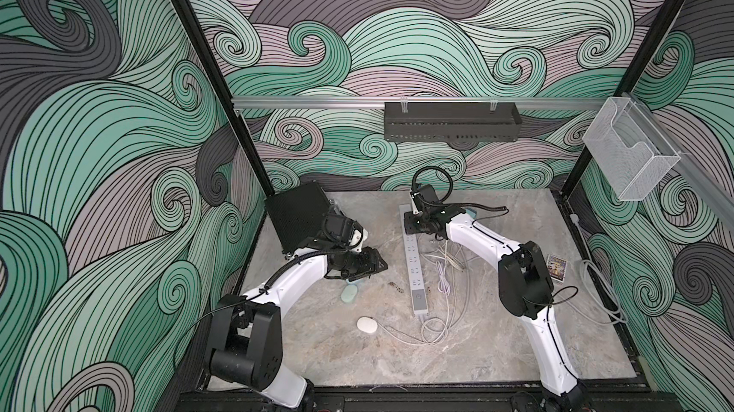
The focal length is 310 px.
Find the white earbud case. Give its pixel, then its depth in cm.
(367, 324), 87.6 cm
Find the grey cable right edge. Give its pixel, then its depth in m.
(601, 299), 0.961 m
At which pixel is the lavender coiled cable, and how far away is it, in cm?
(443, 284), 95.5 cm
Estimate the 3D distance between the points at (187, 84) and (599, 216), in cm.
131.1
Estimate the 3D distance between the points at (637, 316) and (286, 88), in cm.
125.2
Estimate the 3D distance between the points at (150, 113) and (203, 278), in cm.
43.8
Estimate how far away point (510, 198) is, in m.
1.222
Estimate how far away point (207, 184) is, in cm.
88.1
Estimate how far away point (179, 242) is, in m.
0.776
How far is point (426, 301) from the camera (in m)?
0.909
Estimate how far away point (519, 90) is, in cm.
96.2
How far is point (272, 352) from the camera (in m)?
0.457
